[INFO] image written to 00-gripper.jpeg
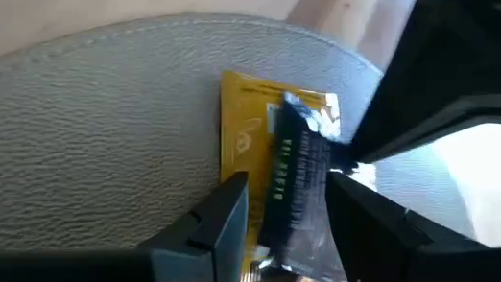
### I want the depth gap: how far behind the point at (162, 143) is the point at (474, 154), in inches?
6.0

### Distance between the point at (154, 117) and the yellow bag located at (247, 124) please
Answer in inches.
1.2

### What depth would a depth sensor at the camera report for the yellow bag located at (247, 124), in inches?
4.1

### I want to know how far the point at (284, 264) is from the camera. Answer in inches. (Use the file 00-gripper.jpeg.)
4.1

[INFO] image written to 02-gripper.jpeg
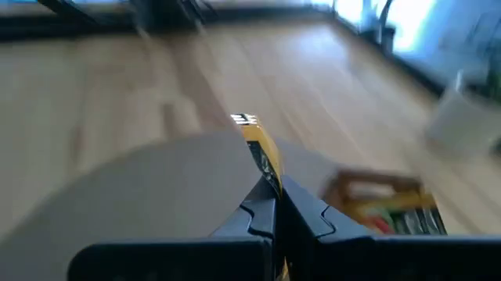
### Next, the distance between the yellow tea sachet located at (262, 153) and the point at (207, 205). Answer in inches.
6.5

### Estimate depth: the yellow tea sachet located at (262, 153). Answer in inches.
4.1

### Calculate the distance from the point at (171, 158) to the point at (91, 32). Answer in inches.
14.5

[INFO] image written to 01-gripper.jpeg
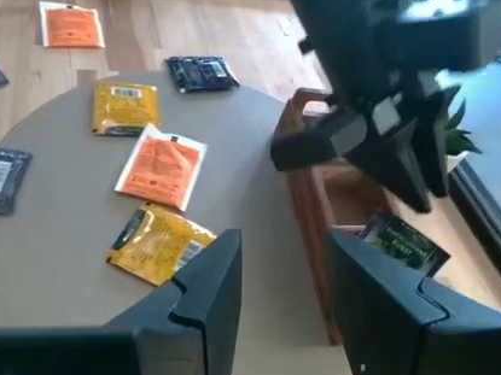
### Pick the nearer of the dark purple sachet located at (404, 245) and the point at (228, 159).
dark purple sachet located at (404, 245)

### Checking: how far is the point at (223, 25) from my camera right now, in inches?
21.8

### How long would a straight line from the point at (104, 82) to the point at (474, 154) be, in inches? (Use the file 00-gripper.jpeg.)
10.6

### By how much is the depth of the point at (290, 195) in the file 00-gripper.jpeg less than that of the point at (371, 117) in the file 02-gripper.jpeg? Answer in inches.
10.9

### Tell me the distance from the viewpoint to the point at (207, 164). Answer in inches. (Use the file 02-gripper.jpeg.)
11.4

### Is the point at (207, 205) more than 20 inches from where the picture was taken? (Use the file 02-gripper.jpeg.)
Nope

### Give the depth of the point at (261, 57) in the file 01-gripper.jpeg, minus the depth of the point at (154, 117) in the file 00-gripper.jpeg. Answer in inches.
17.5

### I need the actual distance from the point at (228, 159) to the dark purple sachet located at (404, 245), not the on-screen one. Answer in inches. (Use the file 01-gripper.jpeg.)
7.8

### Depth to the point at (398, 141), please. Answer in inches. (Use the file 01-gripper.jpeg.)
9.5

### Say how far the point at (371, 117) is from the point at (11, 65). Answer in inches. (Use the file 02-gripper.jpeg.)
22.1

